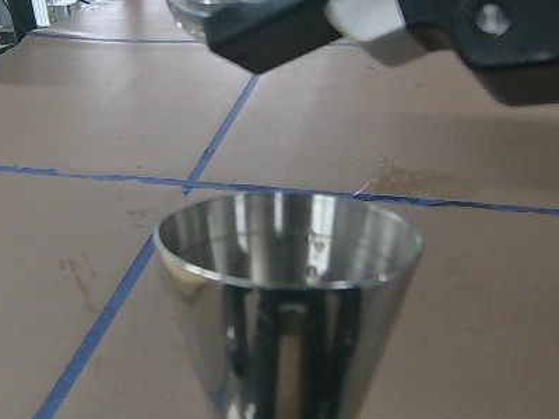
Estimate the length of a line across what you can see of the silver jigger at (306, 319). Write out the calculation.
Actual size ≈ 5.4 cm
Edges: (180, 319), (393, 319)
Apparent size = 393 − 180 = 213 px
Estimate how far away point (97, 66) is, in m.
0.89
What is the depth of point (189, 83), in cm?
80.7
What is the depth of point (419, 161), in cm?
58.5
